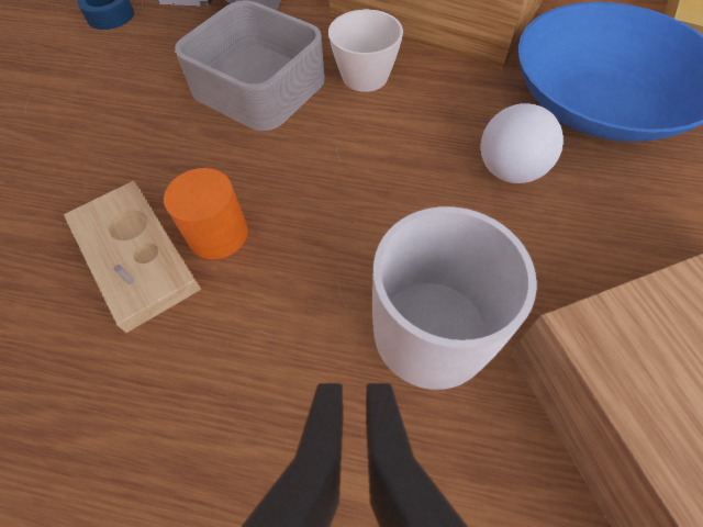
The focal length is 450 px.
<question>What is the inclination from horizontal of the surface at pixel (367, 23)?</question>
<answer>79°.</answer>
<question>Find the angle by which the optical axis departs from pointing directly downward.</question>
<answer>30°.</answer>
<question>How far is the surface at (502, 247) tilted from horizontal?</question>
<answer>90°.</answer>
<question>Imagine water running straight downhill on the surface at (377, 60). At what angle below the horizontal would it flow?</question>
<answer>80°.</answer>
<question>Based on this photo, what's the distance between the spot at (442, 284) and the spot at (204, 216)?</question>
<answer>6.3 inches.</answer>
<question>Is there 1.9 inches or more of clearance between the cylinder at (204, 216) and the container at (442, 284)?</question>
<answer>Yes.</answer>
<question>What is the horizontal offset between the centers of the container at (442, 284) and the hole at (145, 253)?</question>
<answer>7.8 inches.</answer>
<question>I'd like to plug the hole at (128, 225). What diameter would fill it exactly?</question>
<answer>1.1 inches.</answer>
